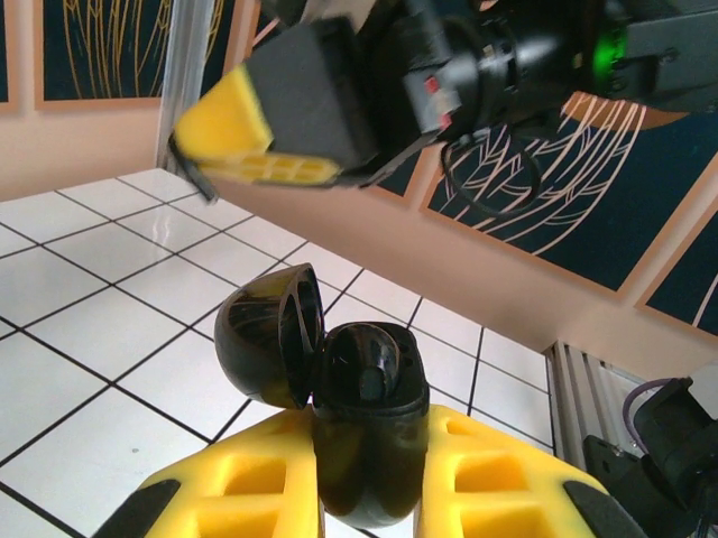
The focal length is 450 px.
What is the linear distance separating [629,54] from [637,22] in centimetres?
1.3

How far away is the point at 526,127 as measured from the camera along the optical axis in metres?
0.239

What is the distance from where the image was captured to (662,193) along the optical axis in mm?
589

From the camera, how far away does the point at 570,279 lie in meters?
0.668

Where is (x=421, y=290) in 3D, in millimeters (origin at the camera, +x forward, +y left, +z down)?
(747, -108, 33)

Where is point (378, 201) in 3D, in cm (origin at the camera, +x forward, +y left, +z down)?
(71.9, -3.5, -11.4)

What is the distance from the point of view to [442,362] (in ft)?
1.805

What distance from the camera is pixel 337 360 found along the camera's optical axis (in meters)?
0.075

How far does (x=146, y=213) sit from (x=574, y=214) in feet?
1.992

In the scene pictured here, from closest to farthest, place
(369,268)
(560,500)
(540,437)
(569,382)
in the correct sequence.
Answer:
(560,500)
(540,437)
(569,382)
(369,268)

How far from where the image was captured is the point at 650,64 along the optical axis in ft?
0.652

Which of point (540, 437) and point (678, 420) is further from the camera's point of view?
point (540, 437)

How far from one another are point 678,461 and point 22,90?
75.6 centimetres

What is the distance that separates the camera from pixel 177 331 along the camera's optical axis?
44.4 centimetres

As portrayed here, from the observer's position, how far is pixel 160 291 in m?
0.487

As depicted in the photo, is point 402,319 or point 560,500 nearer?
point 560,500

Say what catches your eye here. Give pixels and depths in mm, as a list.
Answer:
- black charging case [365, 387]: 70 mm
- aluminium post [185, 67]: 713 mm

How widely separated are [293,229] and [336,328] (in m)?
0.715
